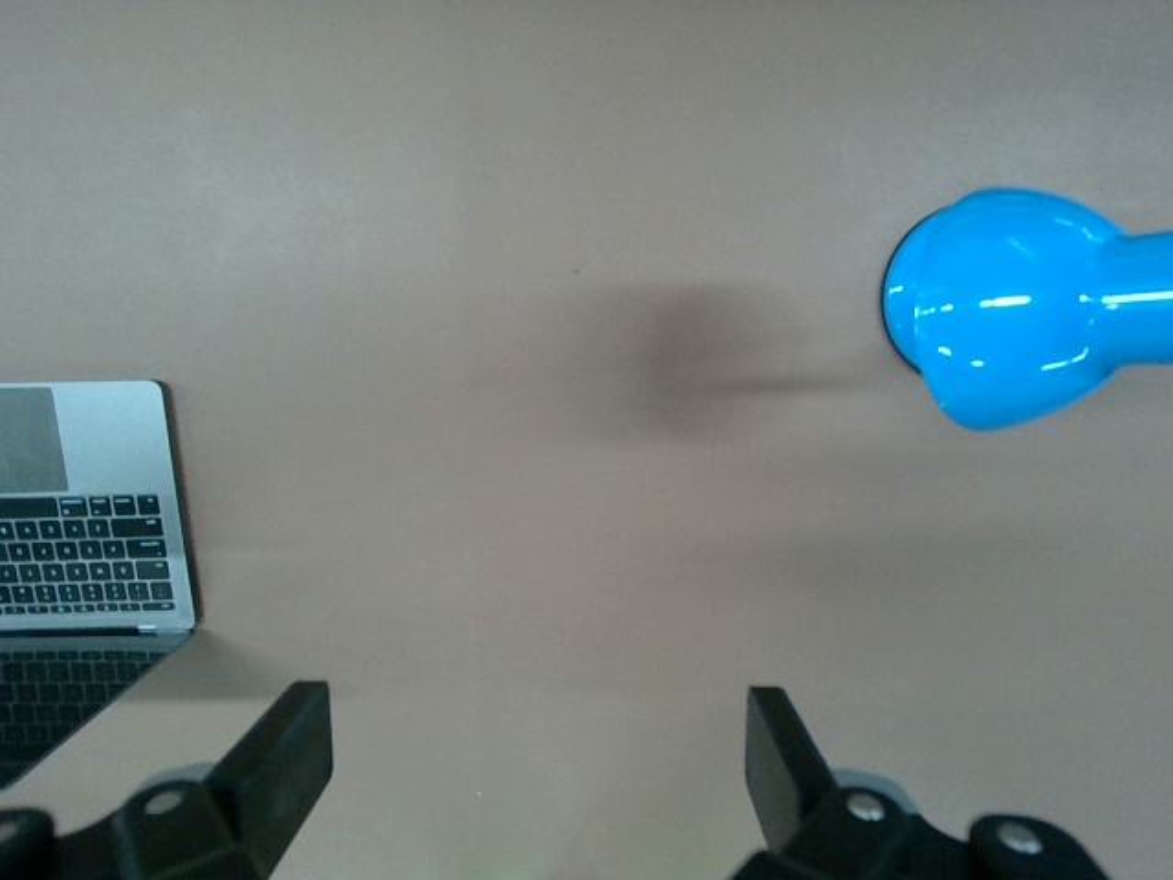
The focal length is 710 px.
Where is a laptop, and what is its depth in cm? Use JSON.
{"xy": [96, 567], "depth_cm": 57.7}
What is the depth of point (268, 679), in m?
0.608
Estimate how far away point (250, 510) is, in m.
0.578
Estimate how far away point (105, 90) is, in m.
0.513
